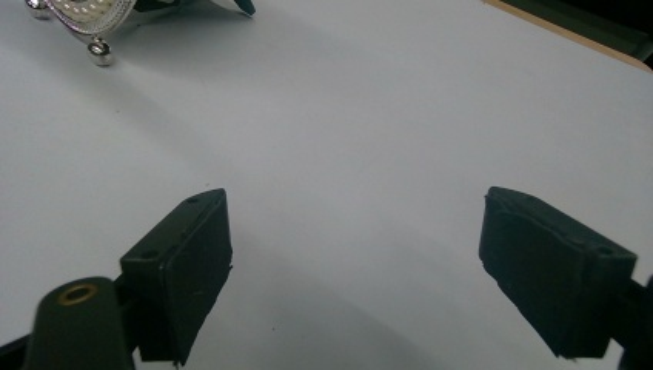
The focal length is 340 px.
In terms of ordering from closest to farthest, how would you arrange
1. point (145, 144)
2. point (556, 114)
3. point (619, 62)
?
point (145, 144), point (556, 114), point (619, 62)

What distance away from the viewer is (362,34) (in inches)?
10.26

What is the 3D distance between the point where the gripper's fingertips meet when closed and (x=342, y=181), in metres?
0.05

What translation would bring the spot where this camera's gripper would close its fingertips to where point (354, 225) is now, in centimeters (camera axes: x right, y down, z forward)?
(0.4, 1.2, 3.7)

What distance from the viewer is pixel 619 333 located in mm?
62

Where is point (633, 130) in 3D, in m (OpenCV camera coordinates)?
(0.239, -0.042, 0.258)

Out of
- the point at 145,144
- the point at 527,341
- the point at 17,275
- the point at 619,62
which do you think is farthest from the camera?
the point at 619,62

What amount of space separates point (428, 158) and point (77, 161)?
0.17 metres

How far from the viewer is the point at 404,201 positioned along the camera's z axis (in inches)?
6.46

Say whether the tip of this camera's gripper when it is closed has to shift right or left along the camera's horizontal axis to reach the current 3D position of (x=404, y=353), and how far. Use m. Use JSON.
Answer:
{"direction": "right", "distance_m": 0.019}

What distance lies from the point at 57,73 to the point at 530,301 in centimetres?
22.3

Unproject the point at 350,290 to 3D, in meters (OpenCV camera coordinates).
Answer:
(0.010, 0.041, 0.130)

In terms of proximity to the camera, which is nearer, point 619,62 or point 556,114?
point 556,114

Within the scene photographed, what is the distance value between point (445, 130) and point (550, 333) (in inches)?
6.06

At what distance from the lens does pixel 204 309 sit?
76mm

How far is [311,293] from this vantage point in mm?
127

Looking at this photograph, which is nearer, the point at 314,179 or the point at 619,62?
the point at 314,179

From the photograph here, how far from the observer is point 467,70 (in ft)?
0.85

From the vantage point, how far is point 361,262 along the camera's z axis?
5.47 inches

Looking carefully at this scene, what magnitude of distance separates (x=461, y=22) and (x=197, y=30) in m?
0.24

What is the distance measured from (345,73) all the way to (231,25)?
0.284ft

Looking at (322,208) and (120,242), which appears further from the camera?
(322,208)

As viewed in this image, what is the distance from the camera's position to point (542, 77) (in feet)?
0.92

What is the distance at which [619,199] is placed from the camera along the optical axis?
0.20 meters

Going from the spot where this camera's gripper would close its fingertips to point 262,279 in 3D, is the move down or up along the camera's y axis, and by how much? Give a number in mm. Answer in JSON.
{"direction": "down", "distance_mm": 29}

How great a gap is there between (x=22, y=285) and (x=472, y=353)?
0.518 ft

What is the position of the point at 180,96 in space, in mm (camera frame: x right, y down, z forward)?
(-77, -47, 177)
